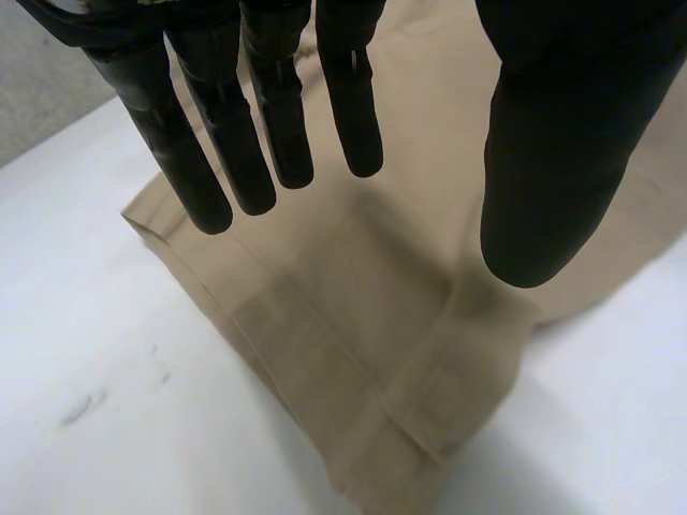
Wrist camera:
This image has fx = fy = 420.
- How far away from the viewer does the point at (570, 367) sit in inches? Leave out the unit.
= 6.2
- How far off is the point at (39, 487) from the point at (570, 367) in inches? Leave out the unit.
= 9.6
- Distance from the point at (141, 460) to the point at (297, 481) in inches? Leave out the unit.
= 3.1
